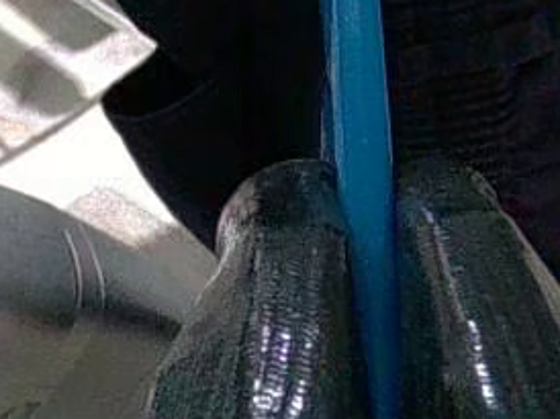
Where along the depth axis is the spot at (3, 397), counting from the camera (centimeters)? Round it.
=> around 32 centimeters
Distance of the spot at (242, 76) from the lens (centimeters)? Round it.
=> around 16 centimeters
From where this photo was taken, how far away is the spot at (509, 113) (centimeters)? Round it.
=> around 14 centimeters
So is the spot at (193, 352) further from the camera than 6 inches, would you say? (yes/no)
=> no
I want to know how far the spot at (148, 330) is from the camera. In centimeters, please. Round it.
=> around 36 centimeters
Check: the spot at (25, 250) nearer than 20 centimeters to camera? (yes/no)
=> no
